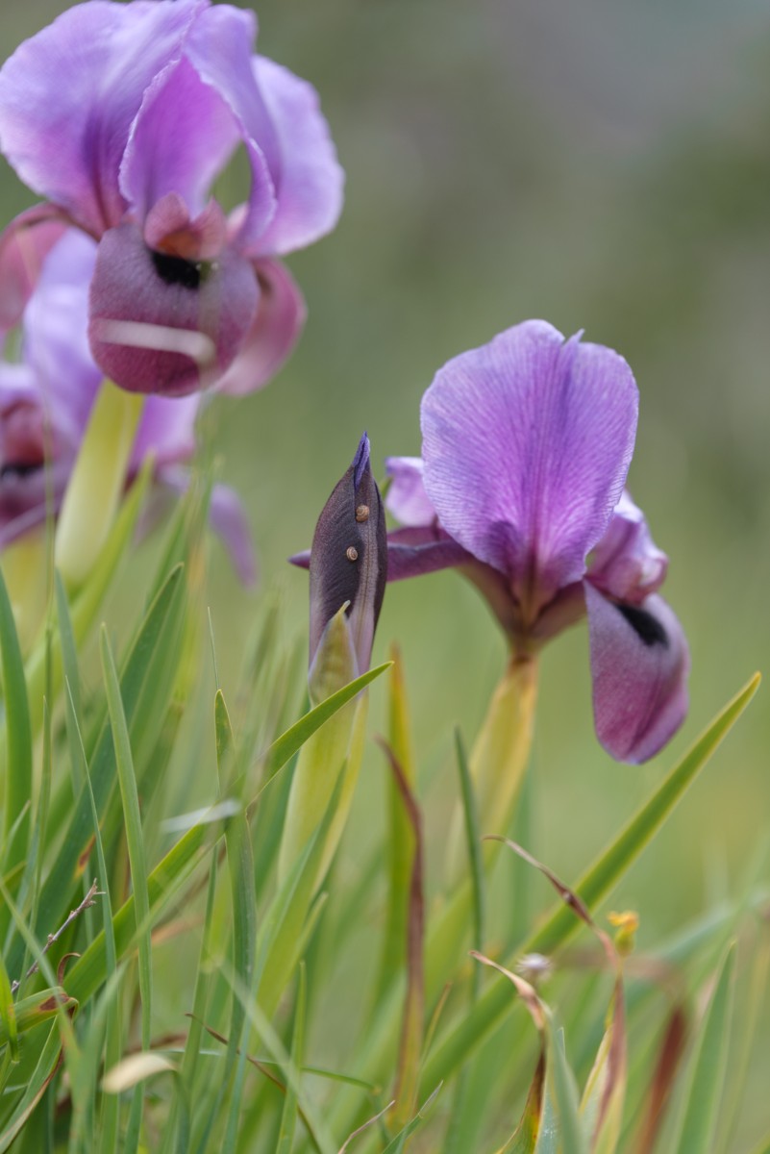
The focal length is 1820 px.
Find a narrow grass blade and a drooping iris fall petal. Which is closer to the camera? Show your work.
Narrow grass blade: at (132, 830), depth ≈ 30.3 cm
Drooping iris fall petal: at (636, 674), depth ≈ 35.0 cm
Comparison: 30.3 < 35.0
Closer to the camera: narrow grass blade
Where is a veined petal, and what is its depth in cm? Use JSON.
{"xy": [531, 452], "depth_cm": 35.1}
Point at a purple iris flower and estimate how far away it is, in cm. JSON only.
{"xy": [549, 518], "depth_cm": 35.4}
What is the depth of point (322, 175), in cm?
41.0
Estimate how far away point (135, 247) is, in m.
0.367
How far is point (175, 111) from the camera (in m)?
0.375
